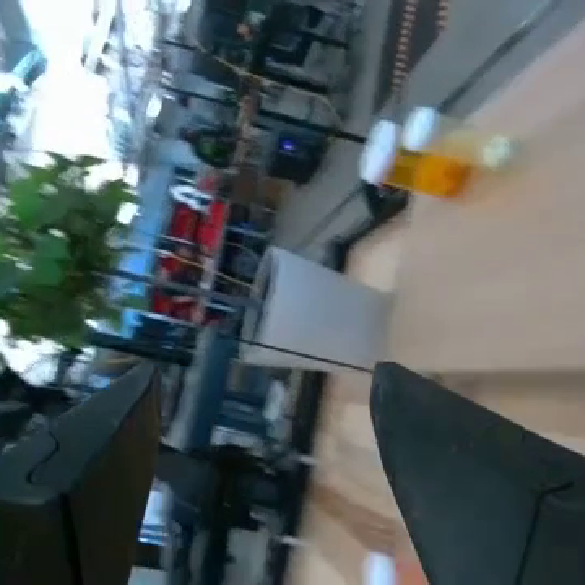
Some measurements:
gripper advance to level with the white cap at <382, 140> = 31.0 centimetres
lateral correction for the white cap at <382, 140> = right
